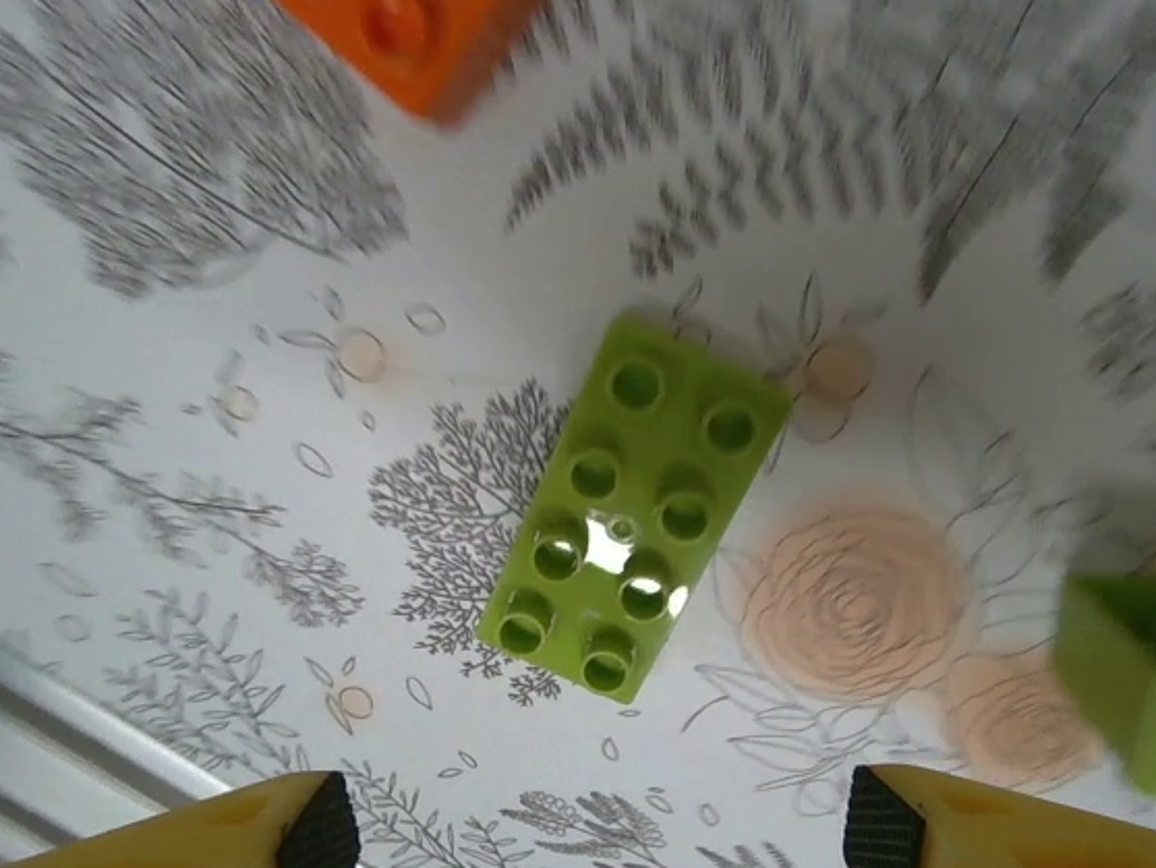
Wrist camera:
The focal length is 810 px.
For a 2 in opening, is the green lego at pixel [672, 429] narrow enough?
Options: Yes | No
Yes
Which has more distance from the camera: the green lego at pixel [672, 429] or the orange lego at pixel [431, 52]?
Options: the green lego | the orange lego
the green lego
